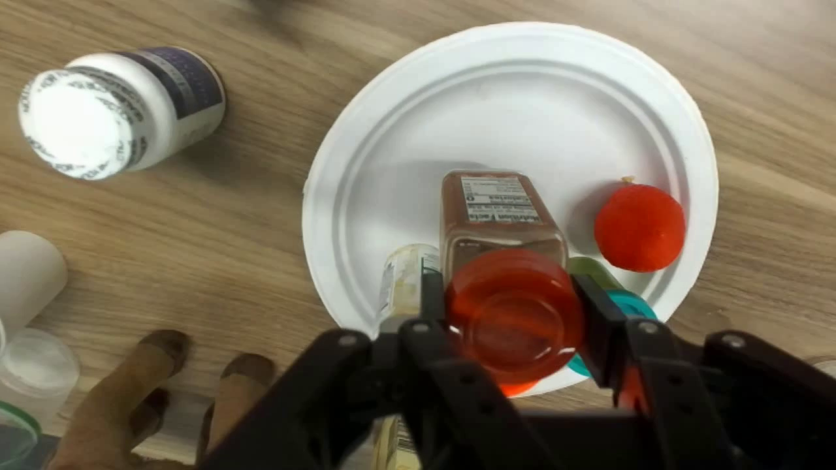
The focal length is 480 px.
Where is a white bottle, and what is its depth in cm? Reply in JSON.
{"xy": [114, 111], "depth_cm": 16.9}
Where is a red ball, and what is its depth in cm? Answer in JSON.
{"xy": [640, 220], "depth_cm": 23.2}
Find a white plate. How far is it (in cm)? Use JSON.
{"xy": [535, 98], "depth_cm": 24.2}
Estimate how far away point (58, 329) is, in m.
0.31
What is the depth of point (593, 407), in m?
0.33
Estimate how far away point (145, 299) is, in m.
0.30
